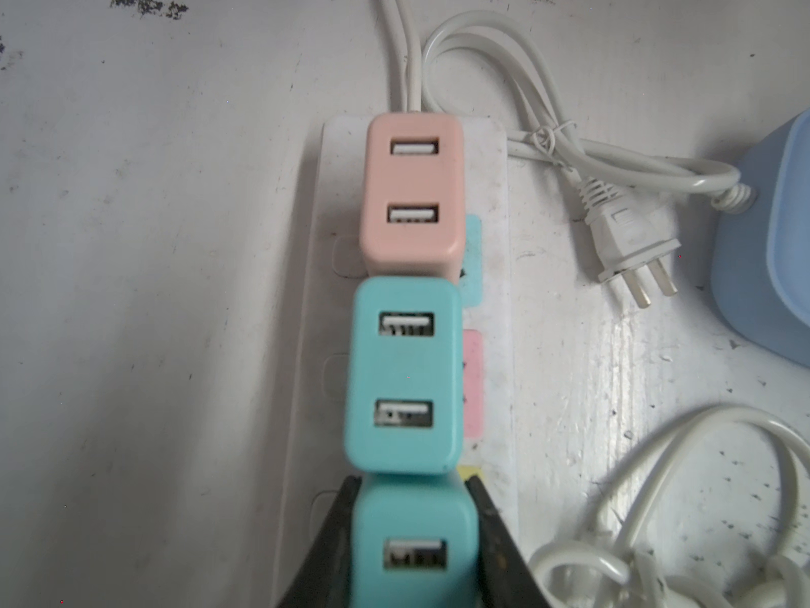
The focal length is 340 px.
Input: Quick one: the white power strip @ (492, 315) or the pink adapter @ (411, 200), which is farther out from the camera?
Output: the white power strip
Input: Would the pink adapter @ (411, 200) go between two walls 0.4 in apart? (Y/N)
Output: N
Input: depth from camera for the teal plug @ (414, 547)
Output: roughly 6.7 cm
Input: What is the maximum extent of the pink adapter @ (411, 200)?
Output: roughly 4.1 cm
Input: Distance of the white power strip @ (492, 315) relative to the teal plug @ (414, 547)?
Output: roughly 7.4 cm
